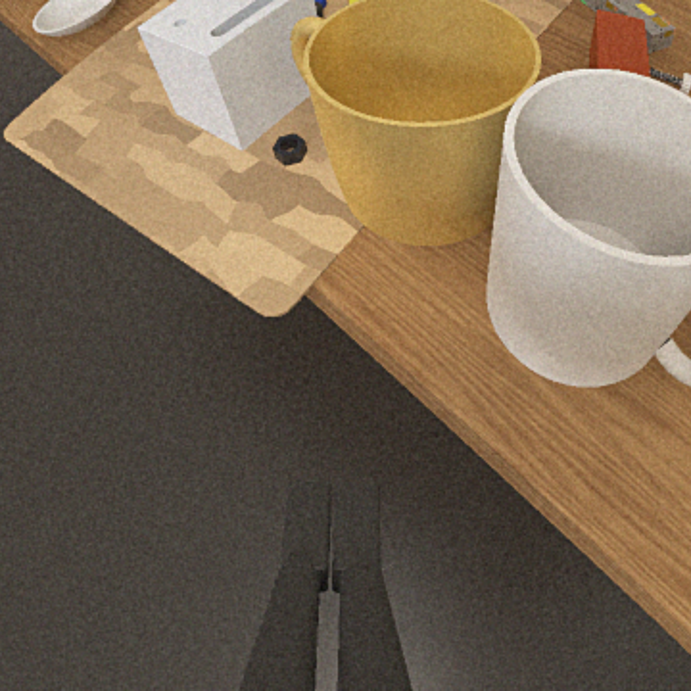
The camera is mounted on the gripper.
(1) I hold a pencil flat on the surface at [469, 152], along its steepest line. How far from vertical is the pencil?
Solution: 1°
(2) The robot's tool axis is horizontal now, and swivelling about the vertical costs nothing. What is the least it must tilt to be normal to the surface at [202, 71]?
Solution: 1°
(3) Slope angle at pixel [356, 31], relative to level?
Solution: 89°
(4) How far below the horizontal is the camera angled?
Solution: 63°
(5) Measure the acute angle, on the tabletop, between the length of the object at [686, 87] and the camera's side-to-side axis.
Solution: 27°
